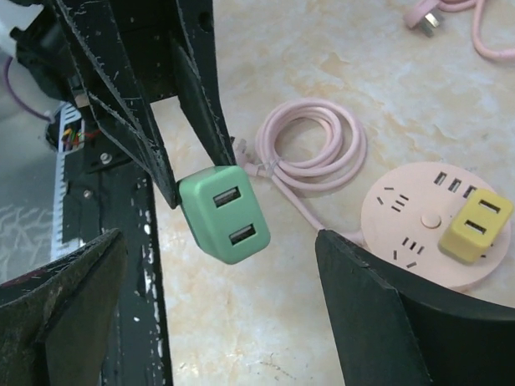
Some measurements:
<question>A list of the two items meant to run from left to right was accidentally written right to left. Which item heads that mistaken list, the dark green two-port USB plug at [221, 210] or the yellow plug at [477, 223]?</question>
<answer>the yellow plug</answer>
<question>Making a two-panel strip of the yellow plug at [477, 223] and the dark green two-port USB plug at [221, 210] arranged as they are in the photo, which panel goes on the right, the yellow plug at [477, 223] or the dark green two-port USB plug at [221, 210]?</question>
<answer>the yellow plug</answer>
<question>Should the photographer's focus distance for the dark green two-port USB plug at [221, 210] be set farther or nearer compared with that for the yellow plug at [477, 223]?</question>
<answer>nearer</answer>
